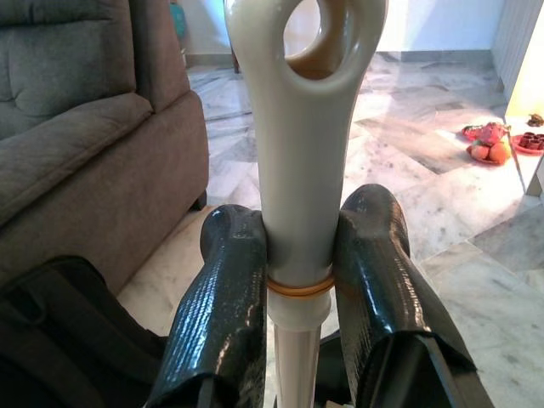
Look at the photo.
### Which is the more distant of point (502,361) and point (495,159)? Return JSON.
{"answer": "point (495,159)"}

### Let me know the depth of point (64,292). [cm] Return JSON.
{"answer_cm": 69.7}

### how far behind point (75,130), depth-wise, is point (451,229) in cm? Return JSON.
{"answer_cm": 34.6}

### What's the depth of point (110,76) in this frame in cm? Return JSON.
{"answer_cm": 88.3}

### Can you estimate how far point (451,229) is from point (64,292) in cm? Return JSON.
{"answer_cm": 111.8}

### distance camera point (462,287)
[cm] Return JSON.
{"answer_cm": 97.0}

